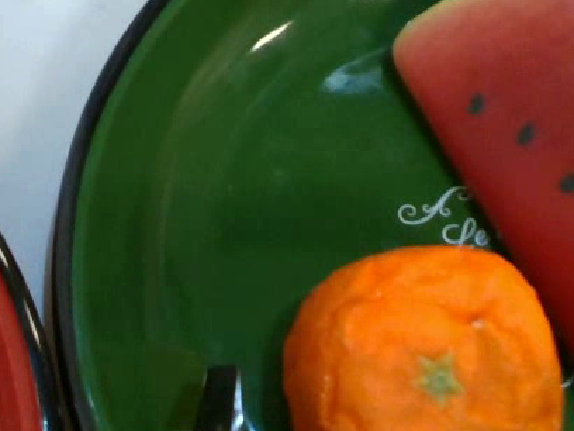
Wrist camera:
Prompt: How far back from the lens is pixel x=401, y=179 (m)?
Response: 0.236 meters.

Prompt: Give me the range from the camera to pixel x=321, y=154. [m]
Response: Roughly 0.235 meters from the viewpoint.

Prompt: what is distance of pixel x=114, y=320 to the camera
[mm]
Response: That's 198 millimeters.

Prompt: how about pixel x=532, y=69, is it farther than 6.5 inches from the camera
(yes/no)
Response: yes

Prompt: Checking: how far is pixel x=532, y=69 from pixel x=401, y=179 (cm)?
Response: I'd say 4.4 centimeters.

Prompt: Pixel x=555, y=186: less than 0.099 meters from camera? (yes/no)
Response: no

